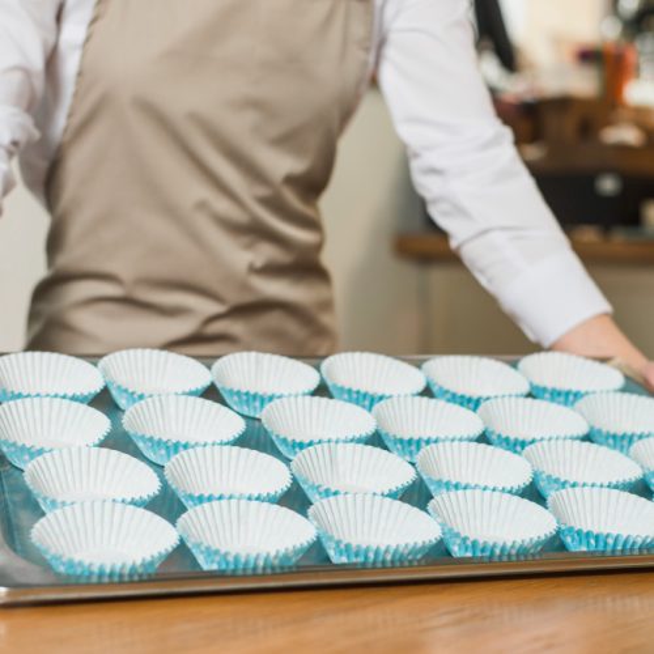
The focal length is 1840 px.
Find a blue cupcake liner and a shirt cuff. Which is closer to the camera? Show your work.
Blue cupcake liner: pixel (246, 560), depth ≈ 96.2 cm
Shirt cuff: pixel (553, 298), depth ≈ 155.3 cm
Compare the depths: 96.2 < 155.3
Closer: blue cupcake liner
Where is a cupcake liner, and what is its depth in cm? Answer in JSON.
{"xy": [103, 540], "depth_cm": 96.8}
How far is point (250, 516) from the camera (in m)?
1.00
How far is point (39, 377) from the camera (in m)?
1.19
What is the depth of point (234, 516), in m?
1.00
